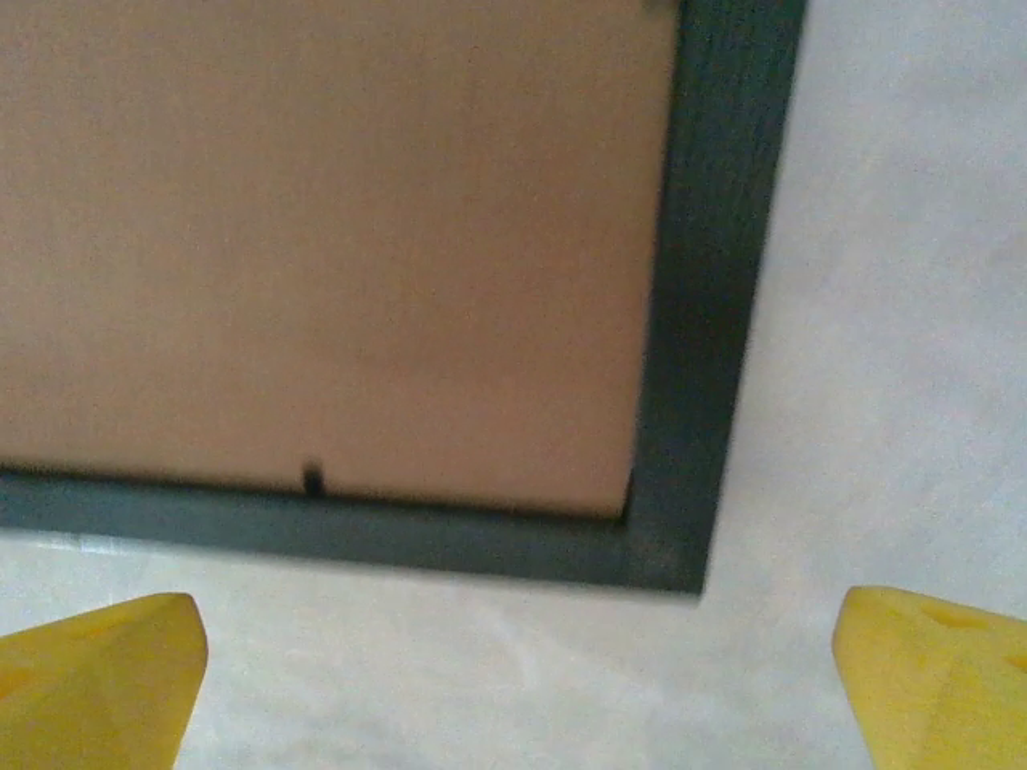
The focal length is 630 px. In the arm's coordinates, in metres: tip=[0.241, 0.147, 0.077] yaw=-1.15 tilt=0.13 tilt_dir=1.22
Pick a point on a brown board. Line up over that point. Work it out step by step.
Brown board: at (321, 241)
Going straight down, the gripper lands at: (537, 444)
Offset right in the picture ≈ -0.048 m
Offset up in the picture ≈ 0.047 m
Picture right, in the arm's axes = (cos(yaw), sin(yaw)) = (cos(-1.15), sin(-1.15)) = (0.408, -0.913)
Picture up, in the arm's axes = (-sin(yaw), cos(yaw)) = (0.913, 0.408)
Move = offset right × picture right + offset up × picture up = -0.048 × (0.408, -0.913) + 0.047 × (0.913, 0.408) = (0.023, 0.063) m
Goal = tip + move = (0.241, 0.147) + (0.023, 0.063) = (0.264, 0.210) m
Distance to move = √(0.023² + 0.063²) = 0.067 m
Lined up before moving (within 0.02 m)? 0.067 ≥ 0.02, so no
